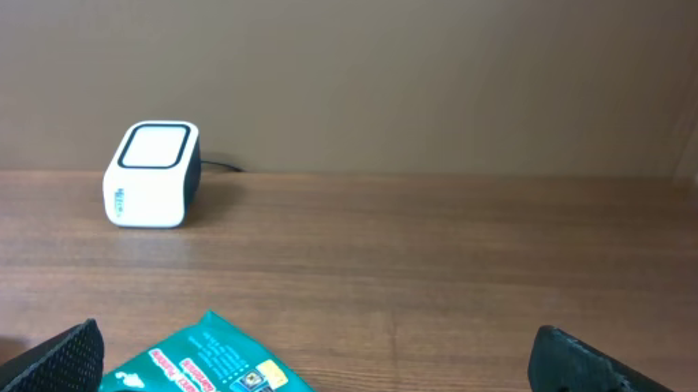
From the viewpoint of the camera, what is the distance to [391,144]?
628mm

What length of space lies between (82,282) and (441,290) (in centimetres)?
33.1

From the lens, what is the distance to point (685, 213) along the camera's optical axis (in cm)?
57.7

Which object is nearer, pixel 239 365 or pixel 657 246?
pixel 239 365

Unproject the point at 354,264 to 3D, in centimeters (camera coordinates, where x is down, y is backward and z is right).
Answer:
(6.7, -44.3, 0.4)

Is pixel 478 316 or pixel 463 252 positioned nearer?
pixel 478 316

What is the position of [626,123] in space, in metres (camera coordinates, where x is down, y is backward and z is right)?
(-0.101, -0.636, 0.383)

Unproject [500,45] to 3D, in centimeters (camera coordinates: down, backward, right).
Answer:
(-19.3, -57.7, 19.3)

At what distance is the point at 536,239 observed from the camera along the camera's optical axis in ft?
1.640

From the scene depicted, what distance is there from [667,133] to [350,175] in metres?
0.447

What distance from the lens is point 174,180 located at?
0.469 m

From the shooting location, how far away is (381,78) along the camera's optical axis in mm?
586

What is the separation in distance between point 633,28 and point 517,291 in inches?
15.68

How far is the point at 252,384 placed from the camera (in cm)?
28.2

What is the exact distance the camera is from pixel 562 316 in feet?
1.285

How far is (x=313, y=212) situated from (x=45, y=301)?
0.938ft

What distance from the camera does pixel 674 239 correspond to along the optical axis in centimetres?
51.7

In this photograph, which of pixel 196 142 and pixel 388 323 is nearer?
pixel 388 323

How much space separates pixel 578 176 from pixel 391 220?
0.319m

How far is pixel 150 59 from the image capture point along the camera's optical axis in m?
0.554

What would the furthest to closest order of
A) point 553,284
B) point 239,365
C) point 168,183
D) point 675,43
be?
point 675,43, point 168,183, point 553,284, point 239,365

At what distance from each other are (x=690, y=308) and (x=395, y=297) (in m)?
0.260

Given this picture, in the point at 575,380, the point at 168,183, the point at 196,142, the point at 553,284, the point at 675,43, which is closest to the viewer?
the point at 575,380
